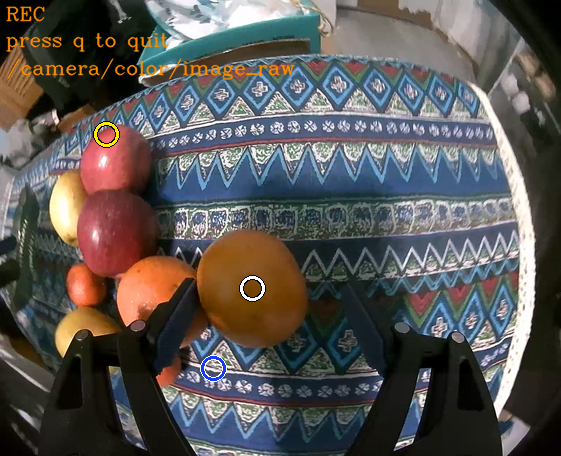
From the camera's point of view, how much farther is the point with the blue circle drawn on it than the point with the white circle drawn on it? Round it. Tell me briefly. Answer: Approximately 4 cm.
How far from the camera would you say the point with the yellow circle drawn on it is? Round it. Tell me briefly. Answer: Roughly 12 cm.
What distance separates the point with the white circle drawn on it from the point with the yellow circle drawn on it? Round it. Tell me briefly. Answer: About 16 cm, straight-line.
